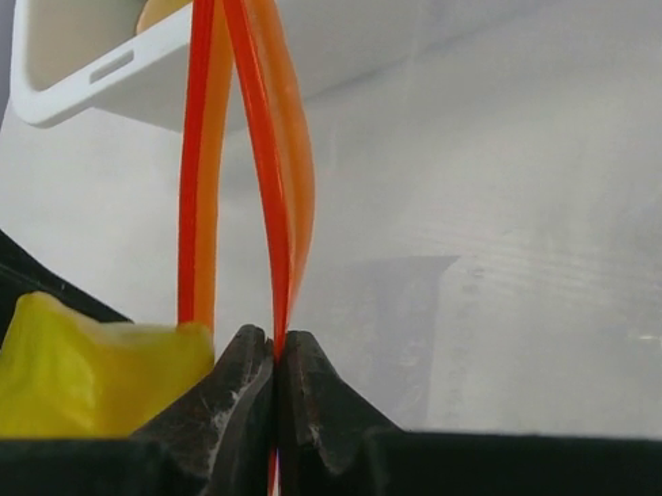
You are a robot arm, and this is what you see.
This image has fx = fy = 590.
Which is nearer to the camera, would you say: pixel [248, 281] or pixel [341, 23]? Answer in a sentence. In this photo, of pixel [248, 281] and pixel [341, 23], the one closer to the camera is pixel [341, 23].
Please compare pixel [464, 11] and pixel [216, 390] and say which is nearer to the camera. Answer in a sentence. Between pixel [216, 390] and pixel [464, 11], the nearer to the camera turns out to be pixel [216, 390].
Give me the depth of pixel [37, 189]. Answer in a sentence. The estimated depth of pixel [37, 189] from the camera is 611 mm.
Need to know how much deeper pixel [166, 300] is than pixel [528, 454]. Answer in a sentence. The range offset of pixel [166, 300] beyond pixel [528, 454] is 439 mm.
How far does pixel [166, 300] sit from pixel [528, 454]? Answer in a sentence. Pixel [166, 300] lies at a distance from pixel [528, 454] of about 464 mm.
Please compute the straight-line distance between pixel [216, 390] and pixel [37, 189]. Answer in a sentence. Going straight from pixel [216, 390] to pixel [37, 189] covers 602 mm.
